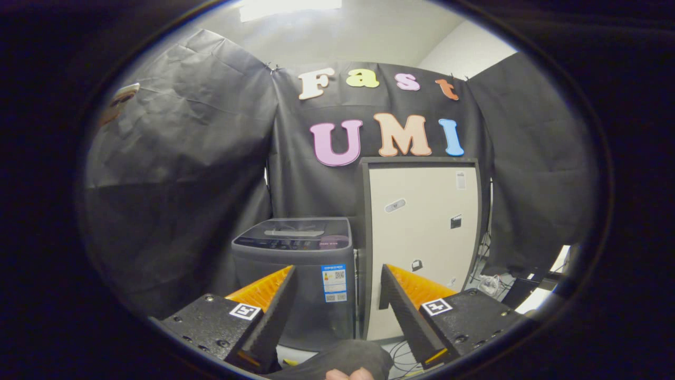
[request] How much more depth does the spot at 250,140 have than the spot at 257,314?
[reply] 638 mm.
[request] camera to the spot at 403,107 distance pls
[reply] 876 mm.
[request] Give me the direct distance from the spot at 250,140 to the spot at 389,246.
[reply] 770 mm.
